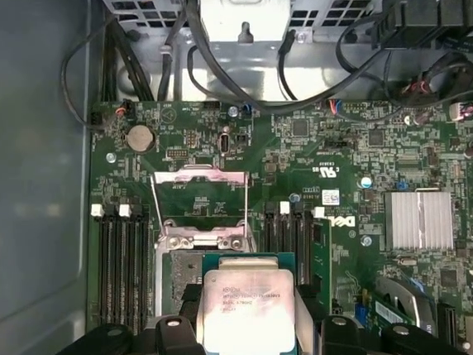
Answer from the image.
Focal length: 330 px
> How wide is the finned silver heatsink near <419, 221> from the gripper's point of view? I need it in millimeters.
The physical width of the finned silver heatsink near <419, 221> comes out to 48 millimeters.
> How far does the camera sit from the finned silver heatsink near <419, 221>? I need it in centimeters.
The finned silver heatsink near <419, 221> sits 23.6 centimeters from the camera.
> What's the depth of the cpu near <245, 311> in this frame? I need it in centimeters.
The cpu near <245, 311> sits 15.4 centimeters from the camera.
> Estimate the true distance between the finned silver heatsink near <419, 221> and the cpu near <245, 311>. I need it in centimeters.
Measured point to point, the finned silver heatsink near <419, 221> and the cpu near <245, 311> are 15.6 centimeters apart.
